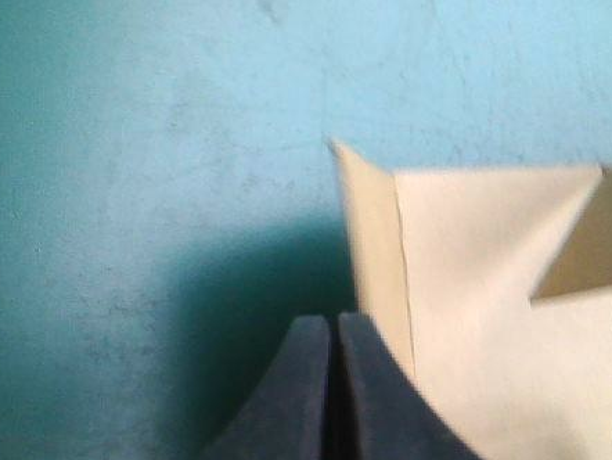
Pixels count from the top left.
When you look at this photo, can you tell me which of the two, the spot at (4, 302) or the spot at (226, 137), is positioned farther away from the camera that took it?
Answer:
The spot at (226, 137).
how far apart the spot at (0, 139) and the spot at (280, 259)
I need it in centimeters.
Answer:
~11.7 cm.
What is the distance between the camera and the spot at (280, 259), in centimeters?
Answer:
~29.1 cm.
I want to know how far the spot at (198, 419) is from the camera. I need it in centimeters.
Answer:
~27.0 cm.
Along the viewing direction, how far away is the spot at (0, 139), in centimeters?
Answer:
~25.8 cm.
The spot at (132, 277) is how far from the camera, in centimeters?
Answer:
~26.8 cm.
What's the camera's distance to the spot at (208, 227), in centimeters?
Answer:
~28.2 cm.
